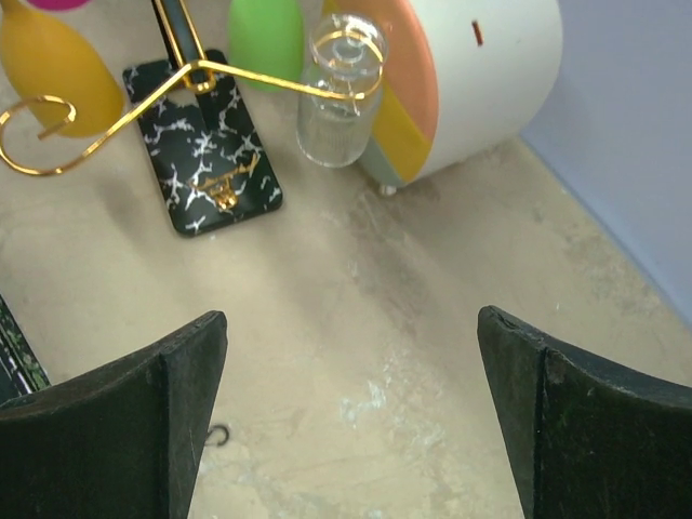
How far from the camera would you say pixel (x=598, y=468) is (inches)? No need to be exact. ~3 inches.
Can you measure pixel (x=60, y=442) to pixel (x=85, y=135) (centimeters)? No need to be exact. ~45 centimeters.
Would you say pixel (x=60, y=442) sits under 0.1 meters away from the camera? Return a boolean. True
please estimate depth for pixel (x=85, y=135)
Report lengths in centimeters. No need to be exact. ~42 centimeters.
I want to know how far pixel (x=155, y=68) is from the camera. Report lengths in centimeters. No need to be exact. ~58 centimeters.
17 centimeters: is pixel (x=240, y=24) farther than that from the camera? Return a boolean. True
